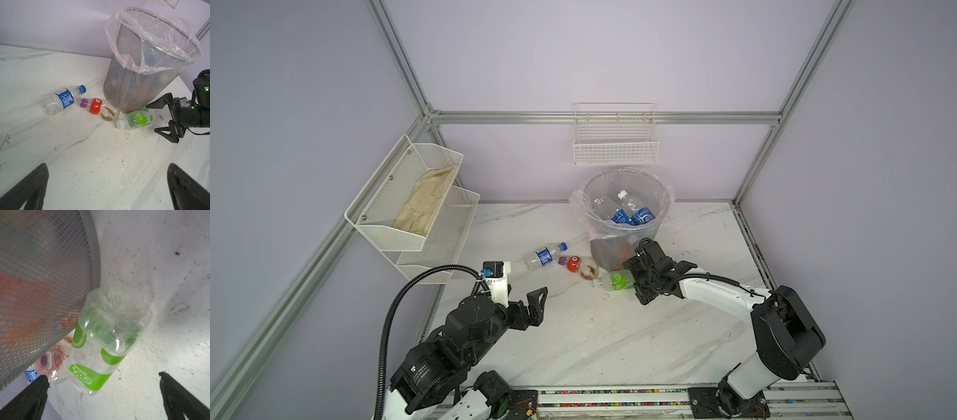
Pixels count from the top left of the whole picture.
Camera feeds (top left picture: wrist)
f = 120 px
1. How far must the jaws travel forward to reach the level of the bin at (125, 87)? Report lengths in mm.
Ignoring sideways offset, the bin at (125, 87) is ahead of the fingertips along the tool axis by 321 millimetres.
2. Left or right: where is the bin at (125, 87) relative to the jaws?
Relative to my fingers, the bin at (125, 87) is on my right.
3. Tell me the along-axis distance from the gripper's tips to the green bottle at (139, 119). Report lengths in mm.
Along the tool axis, the green bottle at (139, 119) sits beyond the tool tip by 296 millimetres.
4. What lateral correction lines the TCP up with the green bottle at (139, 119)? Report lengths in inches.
To line the gripper up with the green bottle at (139, 119), it needs to move 5 inches to the right.
